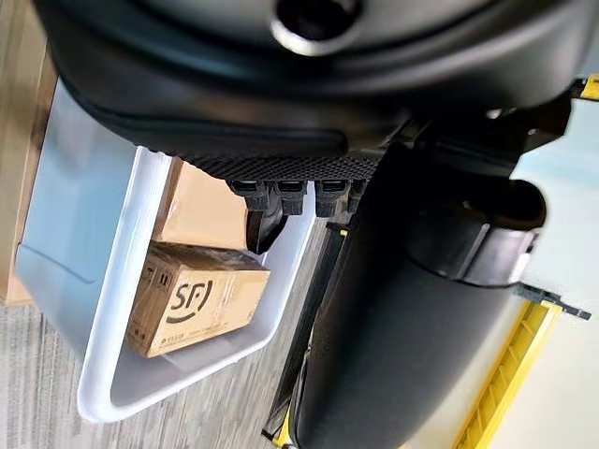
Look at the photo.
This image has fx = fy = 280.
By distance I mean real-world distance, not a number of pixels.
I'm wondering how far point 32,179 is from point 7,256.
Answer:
14.1 cm.
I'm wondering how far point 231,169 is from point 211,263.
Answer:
41.0 cm.
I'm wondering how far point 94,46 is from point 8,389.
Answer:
98.1 cm.
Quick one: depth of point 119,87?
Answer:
4.8 cm.
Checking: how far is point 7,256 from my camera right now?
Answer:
45.8 cm.
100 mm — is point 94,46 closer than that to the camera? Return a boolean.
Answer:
True
